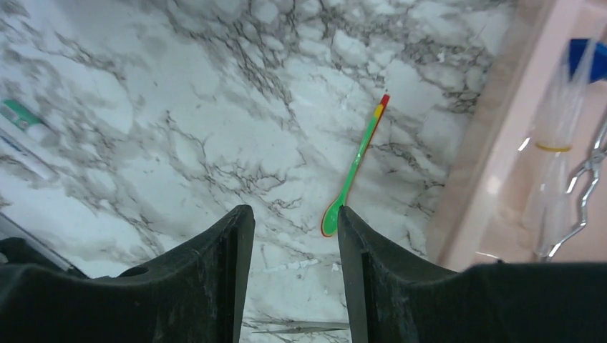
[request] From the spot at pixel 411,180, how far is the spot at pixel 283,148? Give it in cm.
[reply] Roughly 12.7cm in a straight line.
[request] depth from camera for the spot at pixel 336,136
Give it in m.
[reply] I'd estimate 0.301m.
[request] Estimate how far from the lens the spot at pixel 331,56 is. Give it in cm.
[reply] 29.7cm or so.
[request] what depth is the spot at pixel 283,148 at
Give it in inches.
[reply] I'd estimate 12.2in.
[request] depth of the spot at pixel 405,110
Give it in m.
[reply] 0.288m from the camera.
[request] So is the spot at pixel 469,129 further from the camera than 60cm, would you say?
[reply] nope
